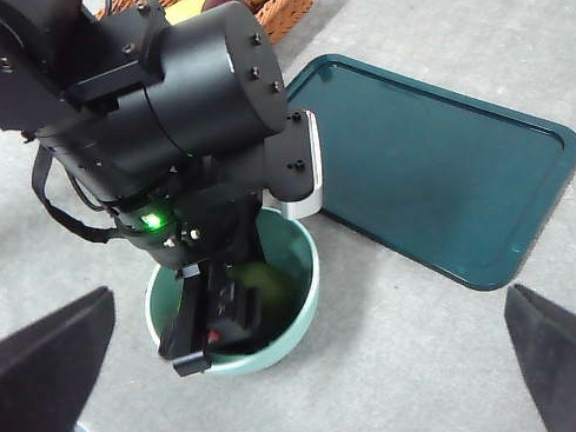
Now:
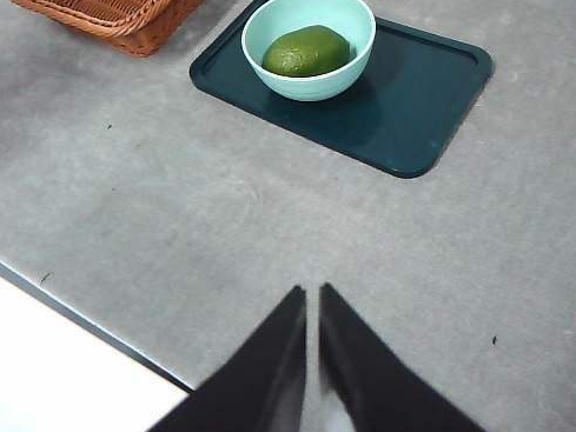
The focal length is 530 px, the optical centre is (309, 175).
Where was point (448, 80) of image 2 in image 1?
[528, 166]
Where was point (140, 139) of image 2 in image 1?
hidden
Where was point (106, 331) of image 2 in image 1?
out of view
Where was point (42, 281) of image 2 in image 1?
hidden
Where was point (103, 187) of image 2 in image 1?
[135, 288]
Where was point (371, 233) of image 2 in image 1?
[440, 363]
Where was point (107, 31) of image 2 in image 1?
hidden
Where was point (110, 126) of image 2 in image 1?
hidden
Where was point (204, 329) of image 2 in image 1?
out of view
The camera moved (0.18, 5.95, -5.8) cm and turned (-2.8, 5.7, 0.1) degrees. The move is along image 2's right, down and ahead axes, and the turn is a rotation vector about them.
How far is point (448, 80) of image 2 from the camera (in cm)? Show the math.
In image 1: (528, 166)
Lens distortion: small
With the camera's turn undone = (528, 166) rotated by (2.8, -5.7, -0.1) degrees = (469, 140)
Parallax in y = 140 − 80 = 60 px
Pixels from centre = 140 − 175 = -35 px
Depth = (focal length × move down − pixels from centre × move ahead) / parallax = (530 × 5.95 − (-35) × (-5.8)) / 60 = (3153.5 − 203) / 60 = 2950.5 / 60 = 49.2 cm
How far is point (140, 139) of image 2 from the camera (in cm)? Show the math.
In image 1: hidden, so can't triangulate
Depth by eye ≈ 50.3 cm
